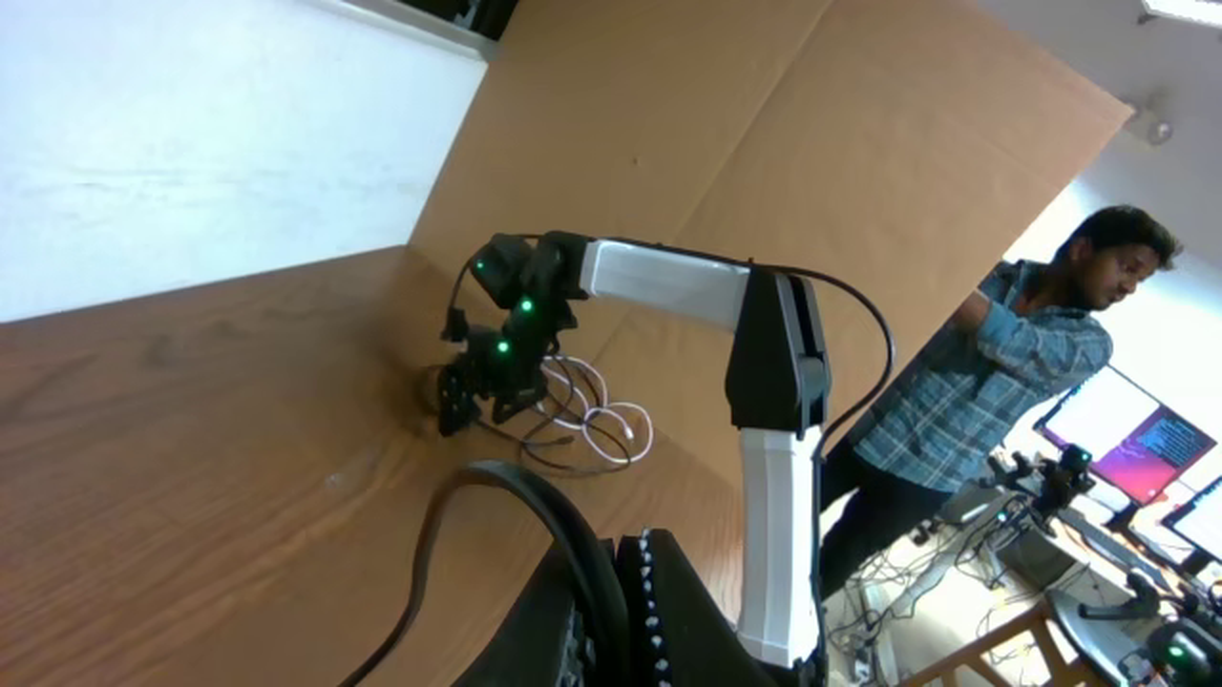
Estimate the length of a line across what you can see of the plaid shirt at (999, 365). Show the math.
Actual size ≈ 54.9 cm
Endpoints: (890, 472), (1060, 307)
Size in the image = √((1060 - 890)² + (472 - 307)²) = 237 px
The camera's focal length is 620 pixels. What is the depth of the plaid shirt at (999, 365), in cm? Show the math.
Depth = focal length × actual size / size in the image = 620 × 54.9 / 237 = 143.6 cm
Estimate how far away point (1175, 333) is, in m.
3.140
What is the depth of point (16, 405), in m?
0.511
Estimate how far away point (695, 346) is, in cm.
105.2
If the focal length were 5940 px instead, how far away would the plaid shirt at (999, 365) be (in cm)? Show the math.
Depth = focal length × actual size / size in the image = 5940 × 54.9 / 237 = 1376.0 cm
